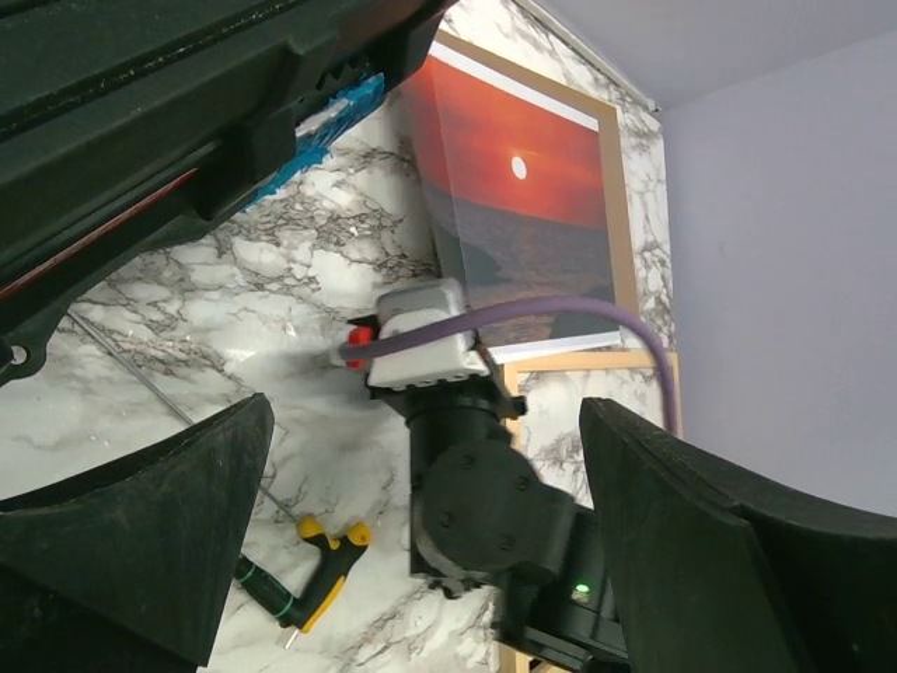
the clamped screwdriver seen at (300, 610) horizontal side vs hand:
left
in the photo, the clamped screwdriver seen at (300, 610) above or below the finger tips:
below
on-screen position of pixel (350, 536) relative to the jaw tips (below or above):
below
